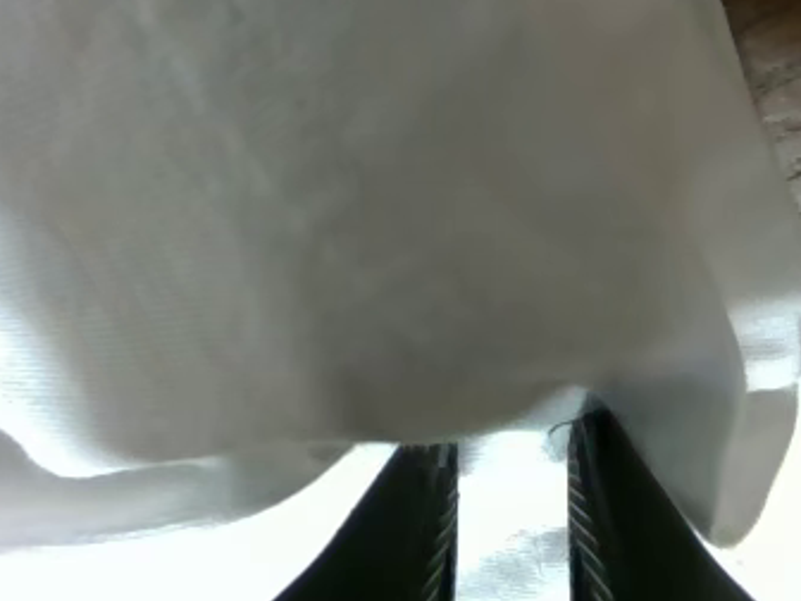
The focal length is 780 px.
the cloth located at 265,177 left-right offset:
left by 0.025 m
